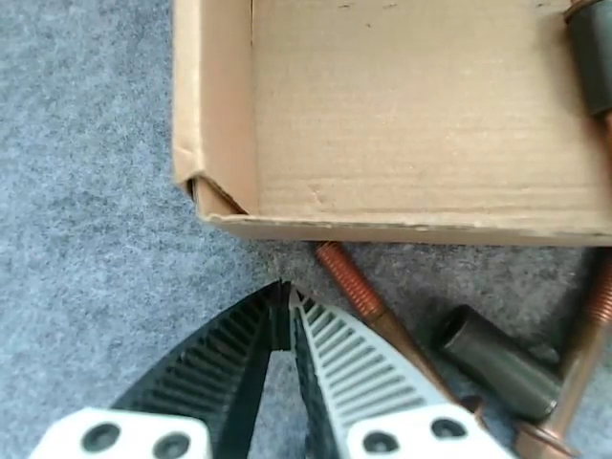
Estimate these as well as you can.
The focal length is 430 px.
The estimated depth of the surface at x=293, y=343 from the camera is 0.115 m.
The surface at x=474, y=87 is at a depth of 0.131 m.
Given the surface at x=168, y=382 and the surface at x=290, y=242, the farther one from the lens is the surface at x=290, y=242.
